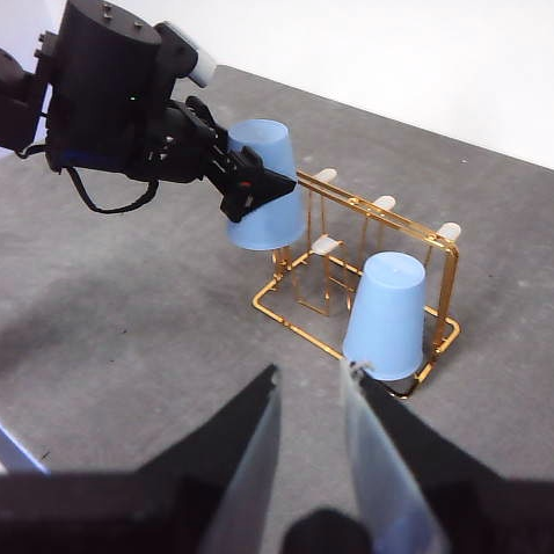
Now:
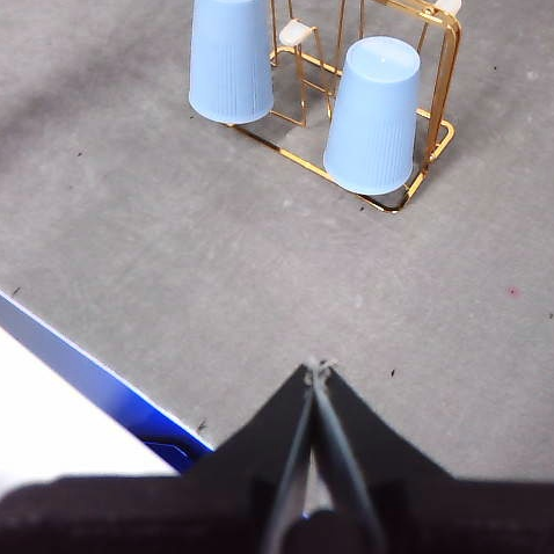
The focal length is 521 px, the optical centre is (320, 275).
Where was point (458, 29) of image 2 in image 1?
[456, 251]
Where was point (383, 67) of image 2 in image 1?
[391, 275]
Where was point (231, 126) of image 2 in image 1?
[260, 313]
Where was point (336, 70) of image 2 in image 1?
[357, 270]
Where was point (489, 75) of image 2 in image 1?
[486, 282]
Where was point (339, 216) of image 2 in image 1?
hidden
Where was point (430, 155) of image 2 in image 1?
[437, 349]
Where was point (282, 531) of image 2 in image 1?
on the gripper
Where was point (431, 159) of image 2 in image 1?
[438, 352]
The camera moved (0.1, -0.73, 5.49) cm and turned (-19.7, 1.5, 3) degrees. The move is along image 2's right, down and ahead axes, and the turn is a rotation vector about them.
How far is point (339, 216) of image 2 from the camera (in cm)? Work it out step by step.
In image 1: hidden, so can't triangulate
Depth by eye ≈ 50.4 cm
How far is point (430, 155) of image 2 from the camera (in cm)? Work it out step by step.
In image 1: (437, 349)
Lens distortion: small
With the camera's turn undone = (437, 349) rotated by (19.7, -1.5, -3) degrees = (423, 162)
Parallax in x = 423 − 430 = -7 px, too small to triangulate
Depth by eye ≈ 50.8 cm
